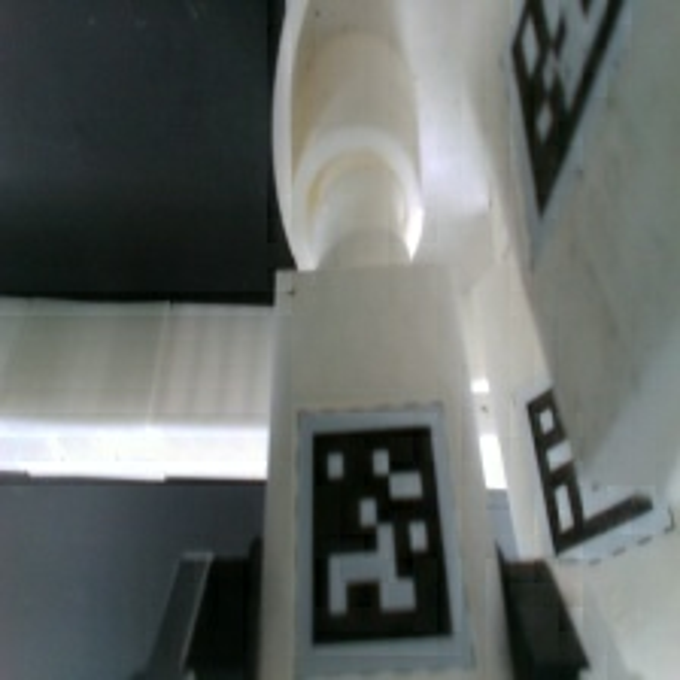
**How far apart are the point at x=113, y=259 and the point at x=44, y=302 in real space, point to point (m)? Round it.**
They're about 0.03 m apart.

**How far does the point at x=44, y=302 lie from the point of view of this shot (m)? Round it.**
Somewhere near 0.17 m.

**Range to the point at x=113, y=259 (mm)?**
The depth is 167 mm.

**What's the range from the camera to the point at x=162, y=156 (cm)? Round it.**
Somewhere near 15 cm.

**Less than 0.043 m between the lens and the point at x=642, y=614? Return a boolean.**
False

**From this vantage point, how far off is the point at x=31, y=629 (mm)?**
I'd estimate 334 mm.

